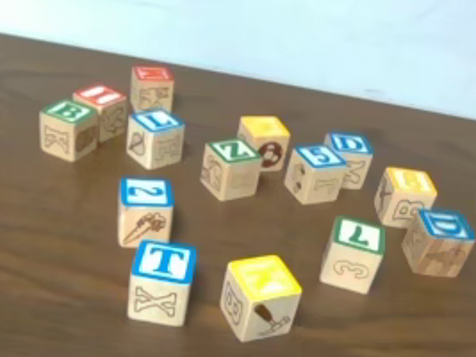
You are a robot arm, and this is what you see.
For the cube at (x=441, y=236), the width is 4 cm.
Between the cube at (x=441, y=236) and the block at (x=259, y=290), the distance is 13 cm.
Between the cube at (x=441, y=236) and the block at (x=259, y=290), the more distant from the lens is the cube.
